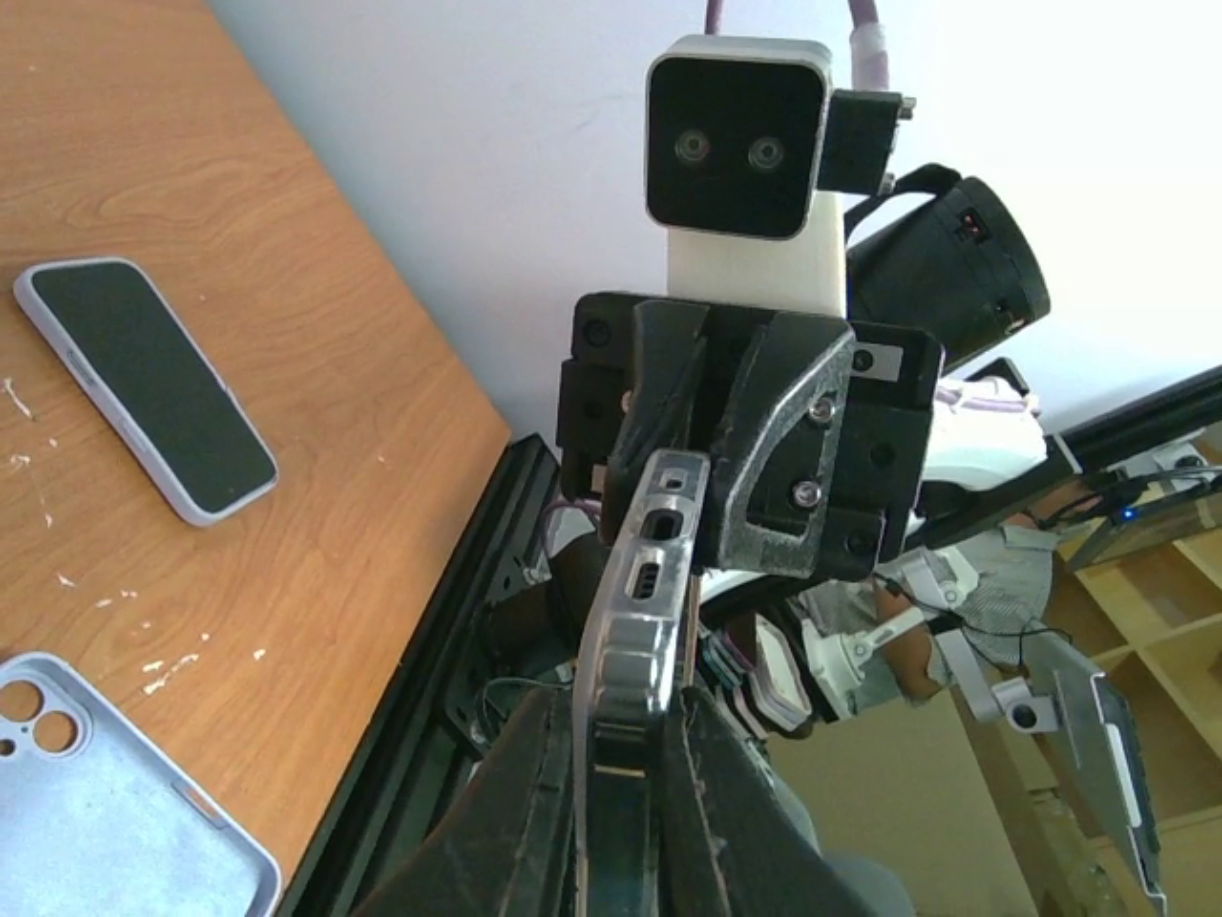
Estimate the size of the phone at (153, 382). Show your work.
Real size ≈ 15.2 cm
Opposite edges: (61, 262), (245, 503)
Size in the image = √((245 - 61)² + (503 - 262)²) = 303 px
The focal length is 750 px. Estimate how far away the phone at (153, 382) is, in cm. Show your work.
Distance = focal length · real size / size in the image = 750 · 15.2 / 303 = 37.6 cm
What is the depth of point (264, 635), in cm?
40.1
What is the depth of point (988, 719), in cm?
82.9
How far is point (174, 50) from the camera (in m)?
0.566
